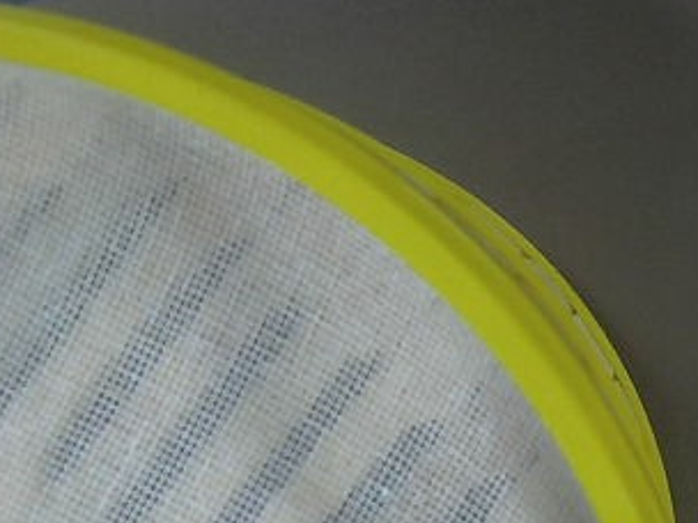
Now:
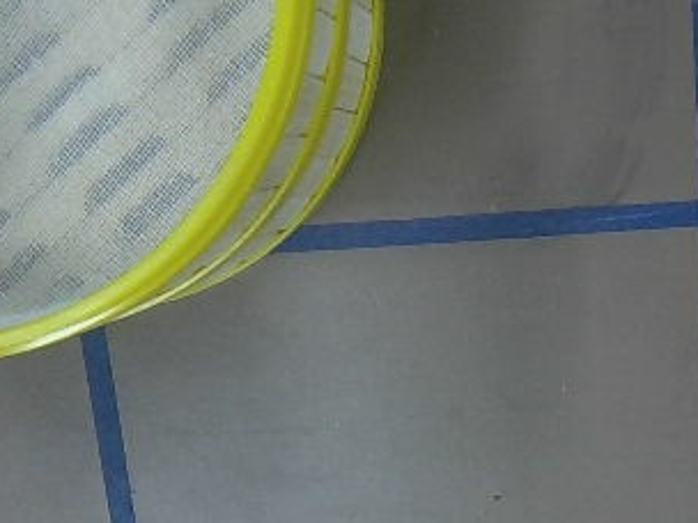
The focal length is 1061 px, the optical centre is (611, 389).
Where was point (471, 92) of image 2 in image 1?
out of view
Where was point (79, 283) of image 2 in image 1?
out of view
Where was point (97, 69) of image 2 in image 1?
out of view
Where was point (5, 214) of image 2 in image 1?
out of view
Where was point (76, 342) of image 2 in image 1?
out of view
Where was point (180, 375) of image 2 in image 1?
out of view
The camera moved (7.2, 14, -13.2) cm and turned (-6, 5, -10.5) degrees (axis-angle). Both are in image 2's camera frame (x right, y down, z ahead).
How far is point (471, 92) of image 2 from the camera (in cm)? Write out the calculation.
Same point in image 1: out of view, so can't triangulate
Depth ~ 39.6 cm
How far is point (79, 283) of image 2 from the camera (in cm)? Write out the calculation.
Same point in image 1: out of view, so can't triangulate
Depth ~ 31.7 cm
